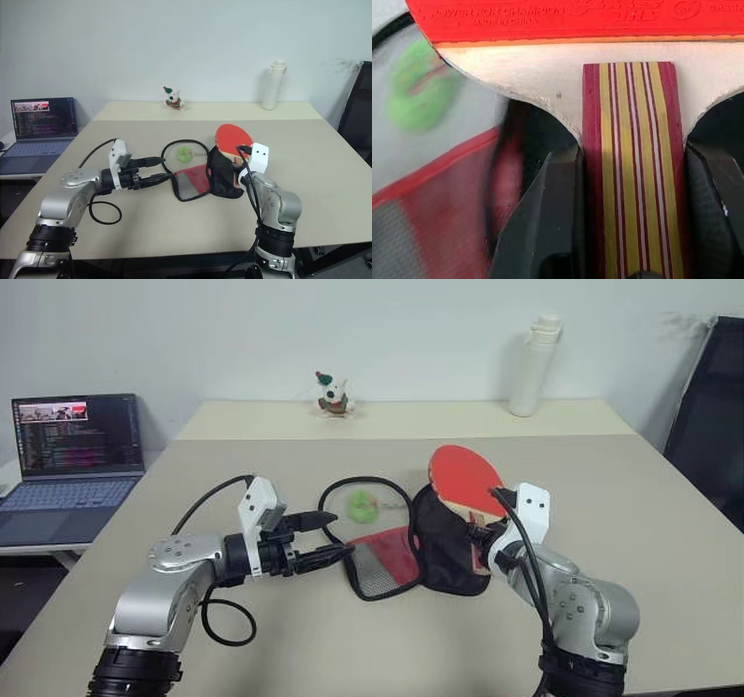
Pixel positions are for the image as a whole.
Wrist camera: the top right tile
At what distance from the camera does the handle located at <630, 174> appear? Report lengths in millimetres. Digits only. 81
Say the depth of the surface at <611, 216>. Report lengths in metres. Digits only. 0.078
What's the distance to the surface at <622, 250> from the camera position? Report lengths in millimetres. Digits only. 75
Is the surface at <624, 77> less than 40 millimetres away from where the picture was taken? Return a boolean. False
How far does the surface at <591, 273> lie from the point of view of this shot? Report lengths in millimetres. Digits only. 76
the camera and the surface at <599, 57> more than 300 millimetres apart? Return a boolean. False
